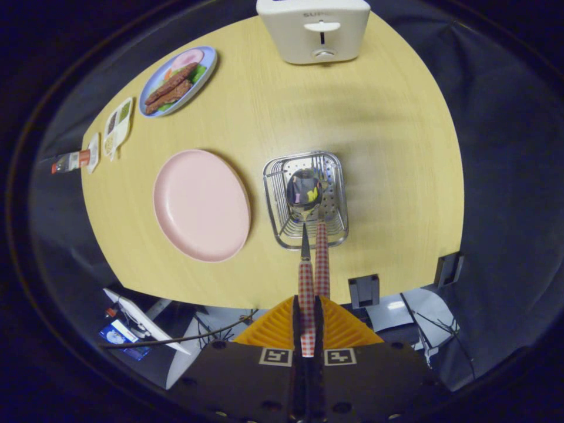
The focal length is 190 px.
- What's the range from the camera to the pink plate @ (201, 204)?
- Around 308mm
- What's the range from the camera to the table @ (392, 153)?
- Around 231mm
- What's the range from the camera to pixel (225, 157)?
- Around 282mm
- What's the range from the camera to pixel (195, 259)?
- Around 310mm
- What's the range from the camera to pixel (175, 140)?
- Around 292mm
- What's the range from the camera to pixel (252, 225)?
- Around 307mm
